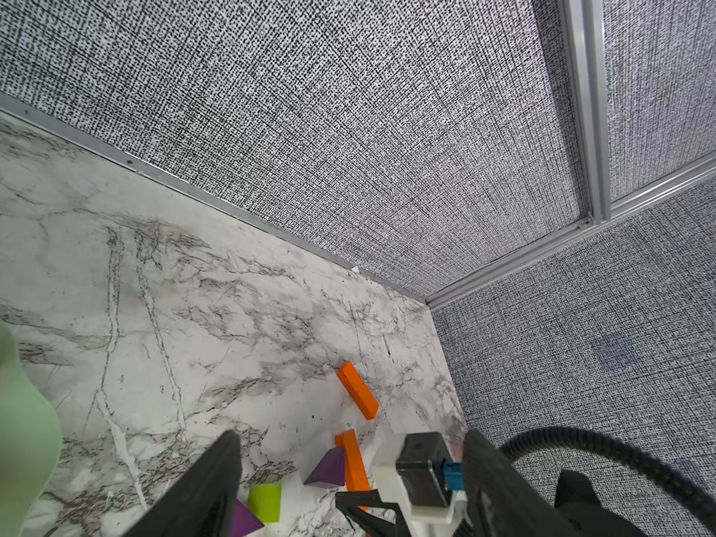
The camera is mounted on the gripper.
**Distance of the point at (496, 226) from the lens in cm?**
Roughly 70.0 centimetres.

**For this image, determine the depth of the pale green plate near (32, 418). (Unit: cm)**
Roughly 16.1 centimetres.

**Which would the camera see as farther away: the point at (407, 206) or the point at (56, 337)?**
The point at (407, 206).

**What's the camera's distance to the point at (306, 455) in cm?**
Roughly 35.9 centimetres.

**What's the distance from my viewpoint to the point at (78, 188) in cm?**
Roughly 28.4 centimetres.

